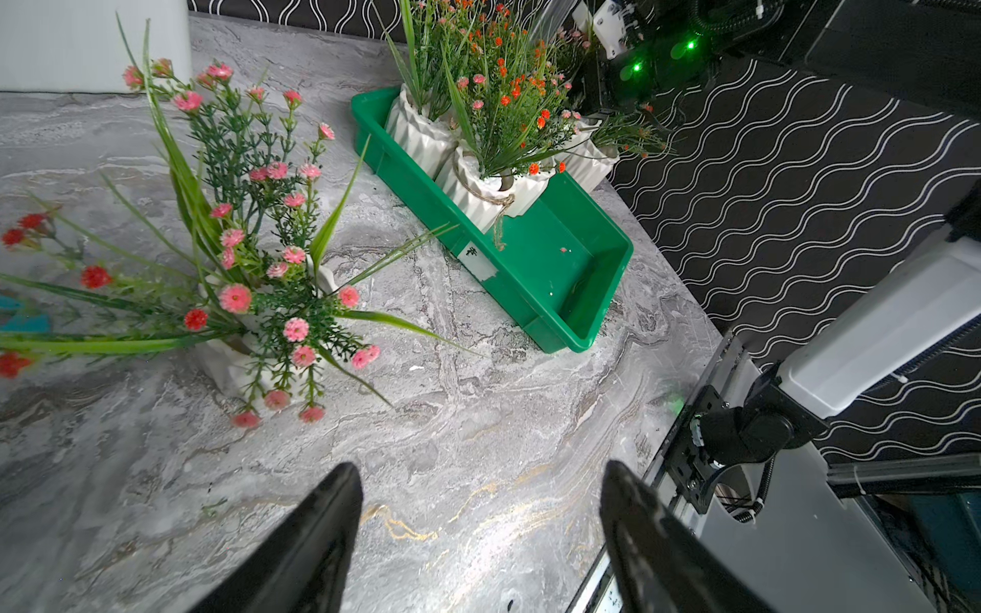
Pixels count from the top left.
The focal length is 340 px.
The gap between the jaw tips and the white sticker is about 31.8 cm.
